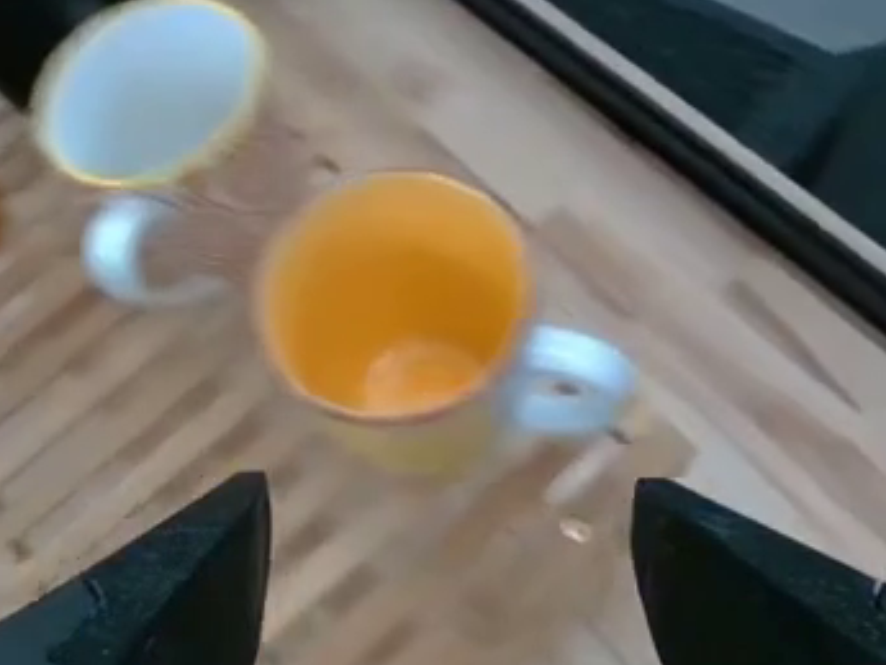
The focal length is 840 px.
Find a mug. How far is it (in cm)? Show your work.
Position in the image: (157, 124)
Endpoints: (119, 8), (225, 281)
Size in the image = √((225 - 119)² + (281 - 8)²) = 293 px
Real size ≈ 11.0 cm
Depth = focal length · real size / size in the image = 840 · 11.0 / 293 = 31.5 cm
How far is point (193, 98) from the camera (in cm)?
31.8
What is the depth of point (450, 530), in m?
0.327
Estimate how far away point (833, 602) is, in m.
0.071
